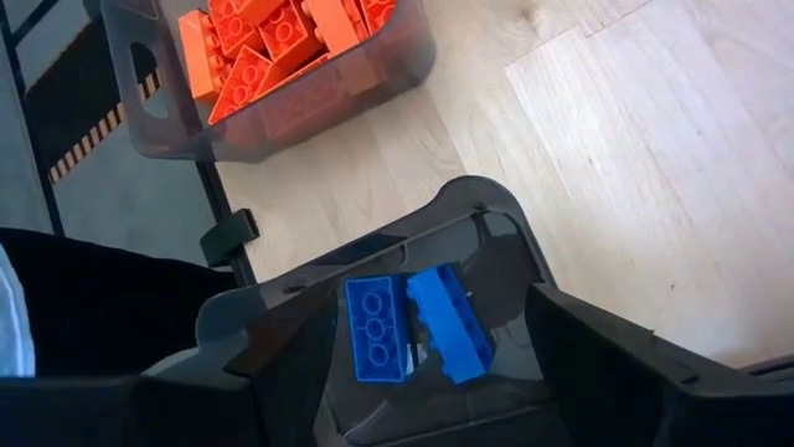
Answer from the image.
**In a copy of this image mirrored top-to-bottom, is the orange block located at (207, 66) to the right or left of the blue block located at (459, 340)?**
Left.

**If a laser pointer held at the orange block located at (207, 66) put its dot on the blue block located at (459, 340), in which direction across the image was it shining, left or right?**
Right.

